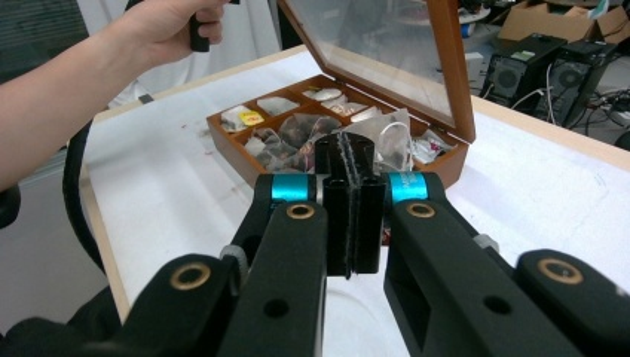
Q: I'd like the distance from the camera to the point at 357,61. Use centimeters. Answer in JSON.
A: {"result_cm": 38.0}
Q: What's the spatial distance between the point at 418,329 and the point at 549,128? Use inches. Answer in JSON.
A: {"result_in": 20.7}
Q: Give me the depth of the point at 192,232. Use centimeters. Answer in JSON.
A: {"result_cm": 34.4}
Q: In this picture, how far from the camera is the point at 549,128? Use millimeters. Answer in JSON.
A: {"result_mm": 474}
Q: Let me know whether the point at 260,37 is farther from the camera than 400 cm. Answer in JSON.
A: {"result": false}
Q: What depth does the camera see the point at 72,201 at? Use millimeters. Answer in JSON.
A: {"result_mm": 446}
